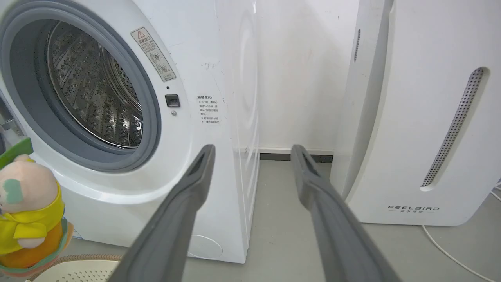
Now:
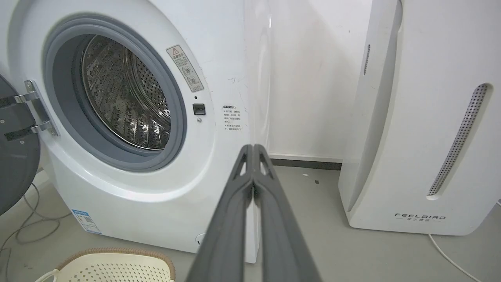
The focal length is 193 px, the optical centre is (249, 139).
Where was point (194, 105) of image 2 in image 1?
[166, 96]
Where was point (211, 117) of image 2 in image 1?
[186, 109]
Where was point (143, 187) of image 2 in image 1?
[120, 188]
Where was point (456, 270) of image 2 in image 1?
[451, 261]
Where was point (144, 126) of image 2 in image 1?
[124, 123]
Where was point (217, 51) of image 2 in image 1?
[186, 32]
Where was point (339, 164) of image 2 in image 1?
[331, 157]
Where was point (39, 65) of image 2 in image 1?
out of view
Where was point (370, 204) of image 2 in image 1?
[362, 197]
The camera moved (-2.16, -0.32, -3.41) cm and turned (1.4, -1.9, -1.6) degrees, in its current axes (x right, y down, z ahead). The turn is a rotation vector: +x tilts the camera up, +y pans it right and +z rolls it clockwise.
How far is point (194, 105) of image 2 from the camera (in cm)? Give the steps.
Same point in image 1: (166, 96)
Lens distortion: small
With the camera's turn undone = (166, 96) rotated by (-1.4, 1.9, 1.6) degrees = (175, 99)
Disparity in x = 175 - 194 = -19 px
Pixels from centre = 175 - 249 = -74 px
Depth = (focal length × move right - pixels from centre × move ahead) / disparity = (193 × (-2.16) - (-74) × (-3.41)) / (-19) = (-416.88 - 252.34) / (-19) = -669.22 / (-19) = 35.2 cm
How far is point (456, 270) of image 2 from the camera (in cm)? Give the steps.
Same point in image 1: (451, 261)
Lens distortion: too large to triangulate
Estimated depth ≈ 51.2 cm
